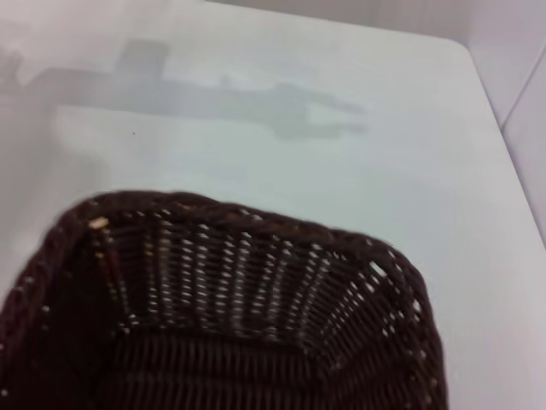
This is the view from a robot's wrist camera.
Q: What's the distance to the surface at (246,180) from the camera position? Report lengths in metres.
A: 0.442
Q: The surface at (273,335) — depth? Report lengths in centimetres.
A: 33.7
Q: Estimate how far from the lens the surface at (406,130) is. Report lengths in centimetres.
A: 52.3
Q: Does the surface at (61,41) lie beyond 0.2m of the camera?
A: yes
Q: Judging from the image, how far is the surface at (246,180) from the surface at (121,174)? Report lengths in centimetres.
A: 10.2
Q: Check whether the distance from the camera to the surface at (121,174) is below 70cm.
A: yes
